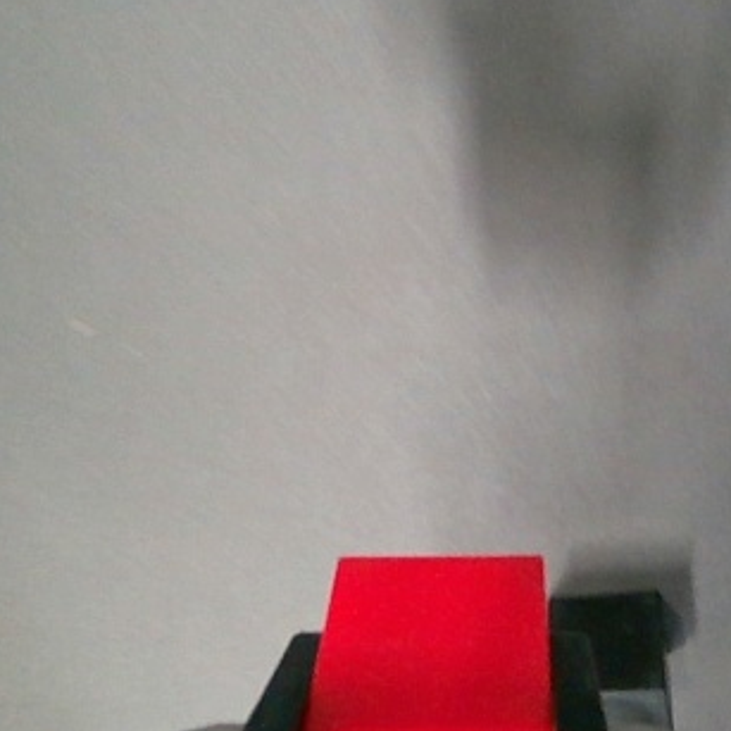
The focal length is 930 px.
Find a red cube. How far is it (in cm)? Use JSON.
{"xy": [429, 727], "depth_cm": 12.7}
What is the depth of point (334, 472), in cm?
25.3
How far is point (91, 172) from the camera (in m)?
0.201
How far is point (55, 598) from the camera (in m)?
0.291
